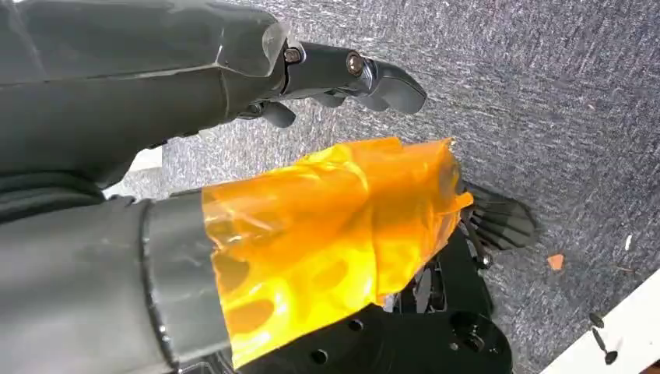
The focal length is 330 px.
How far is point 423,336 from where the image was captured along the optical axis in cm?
26.6

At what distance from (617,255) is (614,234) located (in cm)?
3.3

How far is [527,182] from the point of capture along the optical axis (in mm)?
557

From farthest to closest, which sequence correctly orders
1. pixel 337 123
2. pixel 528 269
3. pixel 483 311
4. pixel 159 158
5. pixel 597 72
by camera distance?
pixel 159 158 > pixel 337 123 > pixel 528 269 > pixel 597 72 > pixel 483 311

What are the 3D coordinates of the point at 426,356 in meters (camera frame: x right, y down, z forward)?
(0.069, 0.127, 0.251)

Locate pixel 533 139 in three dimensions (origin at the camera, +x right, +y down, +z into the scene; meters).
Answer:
(0.322, -0.080, 0.539)

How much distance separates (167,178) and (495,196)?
3.848 feet

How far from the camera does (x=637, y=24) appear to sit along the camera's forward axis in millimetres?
440

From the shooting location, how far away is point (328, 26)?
28.57 inches

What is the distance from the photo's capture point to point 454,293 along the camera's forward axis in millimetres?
341

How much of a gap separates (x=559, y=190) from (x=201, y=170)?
3.348ft

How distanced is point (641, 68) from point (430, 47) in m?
0.306

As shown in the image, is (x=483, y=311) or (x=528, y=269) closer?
(x=483, y=311)

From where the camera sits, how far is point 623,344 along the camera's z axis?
452mm

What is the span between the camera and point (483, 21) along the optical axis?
1.790 ft

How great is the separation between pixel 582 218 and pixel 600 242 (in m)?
0.044

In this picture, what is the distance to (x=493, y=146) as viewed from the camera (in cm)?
57.8

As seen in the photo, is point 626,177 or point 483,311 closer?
point 483,311

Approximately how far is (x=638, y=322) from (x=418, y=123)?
455mm

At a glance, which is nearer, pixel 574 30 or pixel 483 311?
pixel 483 311

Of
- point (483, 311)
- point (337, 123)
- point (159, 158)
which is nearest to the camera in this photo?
point (483, 311)

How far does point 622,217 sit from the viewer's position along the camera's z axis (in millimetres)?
491

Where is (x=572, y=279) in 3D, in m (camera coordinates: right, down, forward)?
(0.394, 0.151, 0.549)
